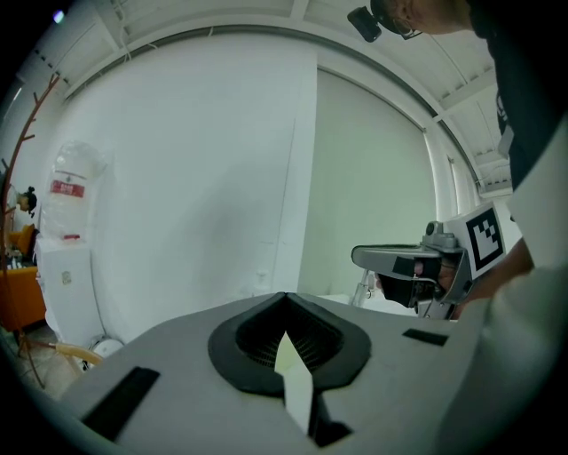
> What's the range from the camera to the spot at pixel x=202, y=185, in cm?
43.0 centimetres
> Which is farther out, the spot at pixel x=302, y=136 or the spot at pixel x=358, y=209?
the spot at pixel x=358, y=209
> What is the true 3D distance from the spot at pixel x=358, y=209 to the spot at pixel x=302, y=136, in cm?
51.5 centimetres
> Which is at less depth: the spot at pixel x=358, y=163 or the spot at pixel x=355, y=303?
the spot at pixel x=355, y=303
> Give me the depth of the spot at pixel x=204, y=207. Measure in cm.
42.8 centimetres
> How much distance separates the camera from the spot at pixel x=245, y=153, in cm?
46.3 centimetres
